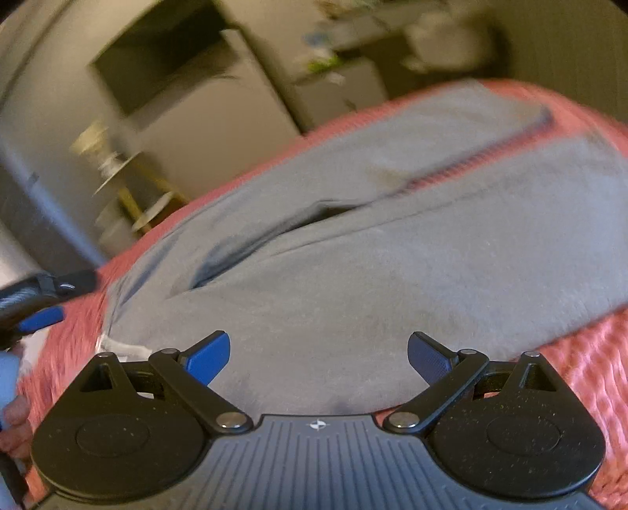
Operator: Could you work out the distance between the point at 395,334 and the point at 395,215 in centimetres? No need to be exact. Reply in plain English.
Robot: Straight line: 13 centimeters.
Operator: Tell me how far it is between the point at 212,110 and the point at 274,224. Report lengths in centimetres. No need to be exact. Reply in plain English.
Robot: It's about 187 centimeters.
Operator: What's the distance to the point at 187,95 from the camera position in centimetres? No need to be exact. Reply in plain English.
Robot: I'd say 166 centimeters.
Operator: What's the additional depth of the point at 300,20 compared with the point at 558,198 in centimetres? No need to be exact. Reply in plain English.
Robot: 115 centimeters farther.
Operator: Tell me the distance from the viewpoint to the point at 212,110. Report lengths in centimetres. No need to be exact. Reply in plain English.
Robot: It's roughly 176 centimeters from the lens.
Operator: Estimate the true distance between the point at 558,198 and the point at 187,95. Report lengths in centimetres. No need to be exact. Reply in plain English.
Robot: Just about 218 centimeters.
